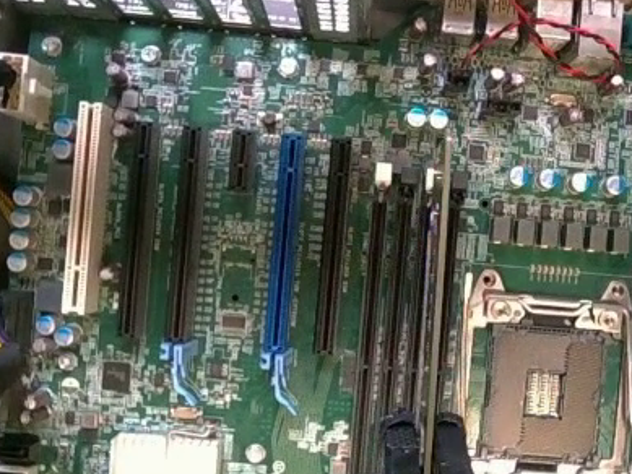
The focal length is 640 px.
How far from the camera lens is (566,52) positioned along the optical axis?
0.26m

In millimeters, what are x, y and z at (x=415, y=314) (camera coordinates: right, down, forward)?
(42, 33, 268)

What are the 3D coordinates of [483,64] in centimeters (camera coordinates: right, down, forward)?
(7.2, -7.5, 27.3)

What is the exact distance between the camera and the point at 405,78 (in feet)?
0.90

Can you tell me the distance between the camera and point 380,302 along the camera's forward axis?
27.1 centimetres

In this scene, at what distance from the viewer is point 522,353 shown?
267mm

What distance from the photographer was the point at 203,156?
274 mm

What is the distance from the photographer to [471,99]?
273 millimetres

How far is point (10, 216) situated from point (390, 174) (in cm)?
15.6

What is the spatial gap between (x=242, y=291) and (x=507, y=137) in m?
0.13

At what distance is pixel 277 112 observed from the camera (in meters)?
0.28

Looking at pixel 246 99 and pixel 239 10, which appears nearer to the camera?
pixel 239 10

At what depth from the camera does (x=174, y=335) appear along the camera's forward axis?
0.27 meters

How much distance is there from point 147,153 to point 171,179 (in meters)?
0.02

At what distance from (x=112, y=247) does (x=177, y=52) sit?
8.8 centimetres

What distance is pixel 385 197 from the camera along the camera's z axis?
27.1 centimetres

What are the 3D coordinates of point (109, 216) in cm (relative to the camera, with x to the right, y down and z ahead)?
(-8.7, -0.8, 28.0)

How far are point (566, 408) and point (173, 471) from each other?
0.554 ft

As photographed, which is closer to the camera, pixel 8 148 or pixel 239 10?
pixel 239 10

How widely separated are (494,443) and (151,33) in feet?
0.75
